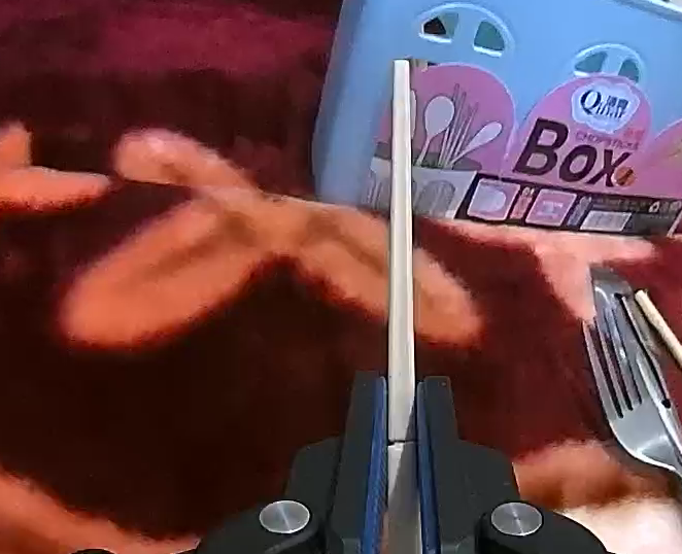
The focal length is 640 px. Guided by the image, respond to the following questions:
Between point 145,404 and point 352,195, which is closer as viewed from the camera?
point 145,404

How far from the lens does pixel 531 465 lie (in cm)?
18.1

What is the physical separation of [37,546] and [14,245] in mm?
102

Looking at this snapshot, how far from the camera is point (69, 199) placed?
21.4 centimetres

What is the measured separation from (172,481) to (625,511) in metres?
0.134

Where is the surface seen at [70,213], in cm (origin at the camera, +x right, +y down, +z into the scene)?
(-9.6, -2.1, 20.9)

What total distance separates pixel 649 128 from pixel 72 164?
0.244m

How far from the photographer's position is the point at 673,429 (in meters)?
0.193

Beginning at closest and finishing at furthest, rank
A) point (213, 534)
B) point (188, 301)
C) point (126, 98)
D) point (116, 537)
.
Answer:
1. point (213, 534)
2. point (116, 537)
3. point (188, 301)
4. point (126, 98)

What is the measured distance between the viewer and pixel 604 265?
255 mm

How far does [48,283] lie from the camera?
0.618ft

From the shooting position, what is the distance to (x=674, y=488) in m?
0.182

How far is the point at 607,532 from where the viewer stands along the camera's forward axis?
0.169 m

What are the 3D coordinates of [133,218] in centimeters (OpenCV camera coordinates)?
(-7.3, -1.9, 21.4)

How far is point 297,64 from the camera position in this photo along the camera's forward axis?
1.016ft

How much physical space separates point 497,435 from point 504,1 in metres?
0.143

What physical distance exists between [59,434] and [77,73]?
184 millimetres

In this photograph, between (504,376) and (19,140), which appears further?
(19,140)

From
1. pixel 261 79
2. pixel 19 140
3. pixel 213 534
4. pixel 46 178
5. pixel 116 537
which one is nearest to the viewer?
pixel 213 534

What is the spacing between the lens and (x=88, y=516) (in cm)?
14.5

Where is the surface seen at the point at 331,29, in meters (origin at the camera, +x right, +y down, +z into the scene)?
(-0.007, -0.140, 0.343)

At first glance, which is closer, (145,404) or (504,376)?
(145,404)

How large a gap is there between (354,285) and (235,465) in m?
0.078
